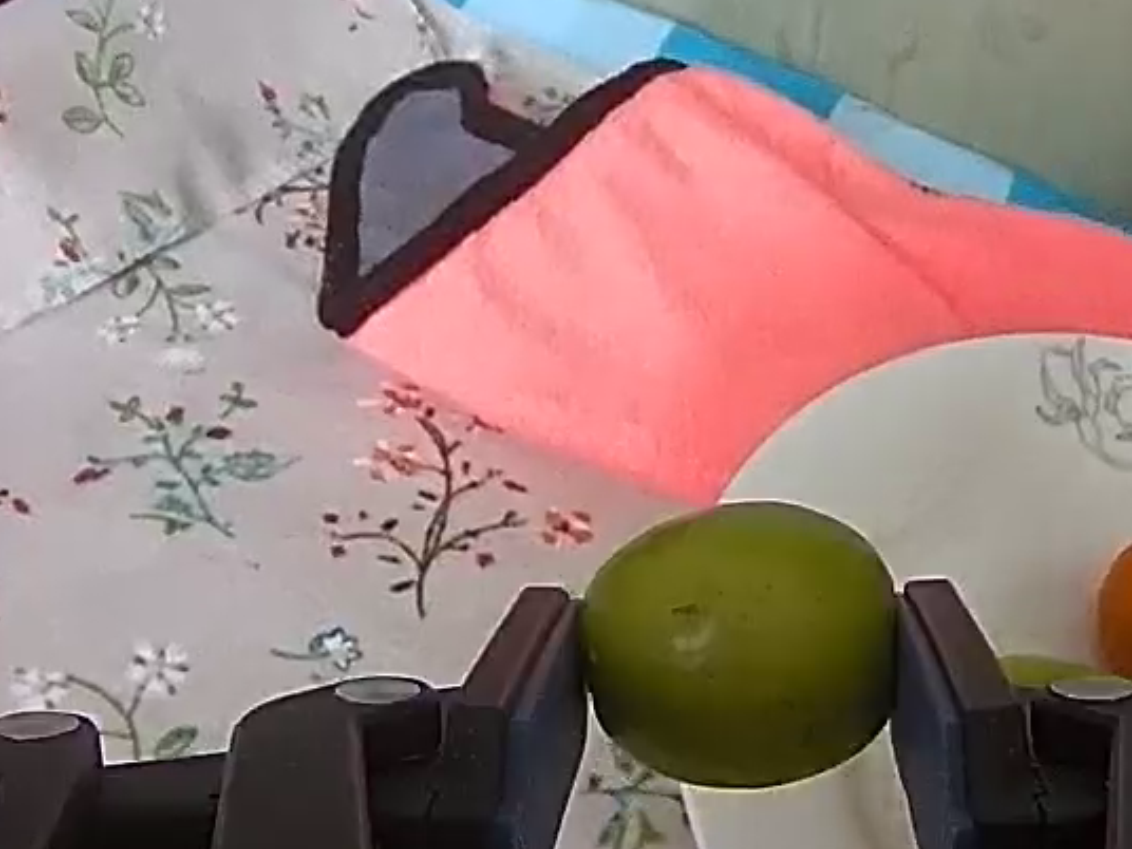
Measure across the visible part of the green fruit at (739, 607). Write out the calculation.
Actual span ≈ 2.8 cm
Edges: (739, 501), (739, 790)
Apparent span = 790 − 501 = 289 px
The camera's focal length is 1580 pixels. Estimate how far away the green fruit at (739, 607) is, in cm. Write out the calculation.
Distance = focal length × actual span / apparent span = 1580 × 2.8 / 289 = 15.3 cm
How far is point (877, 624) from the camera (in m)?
0.142
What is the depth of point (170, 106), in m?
0.360
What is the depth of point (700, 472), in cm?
31.5
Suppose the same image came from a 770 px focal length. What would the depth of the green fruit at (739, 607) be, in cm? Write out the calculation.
Distance = focal length × actual span / apparent span = 770 × 2.8 / 289 = 7.5 cm
